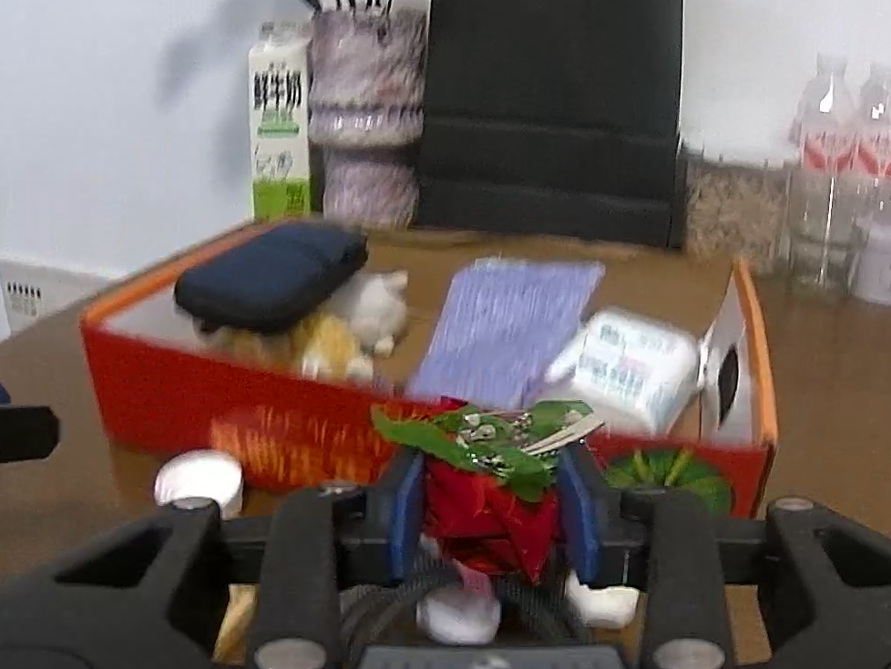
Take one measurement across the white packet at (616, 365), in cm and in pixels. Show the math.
Real size ≈ 6.9 cm
Edges: (568, 343), (691, 401)
Size in the image = √((691 - 568)² + (401 - 343)²) = 136 px
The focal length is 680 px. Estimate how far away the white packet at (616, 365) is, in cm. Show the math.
Depth = focal length · real size / size in the image = 680 · 6.9 / 136 = 34.5 cm
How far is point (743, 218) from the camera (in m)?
0.628
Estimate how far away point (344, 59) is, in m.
0.673
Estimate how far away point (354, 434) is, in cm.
27.3
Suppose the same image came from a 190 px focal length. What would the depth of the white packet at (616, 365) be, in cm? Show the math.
Depth = focal length · real size / size in the image = 190 · 6.9 / 136 = 9.6 cm
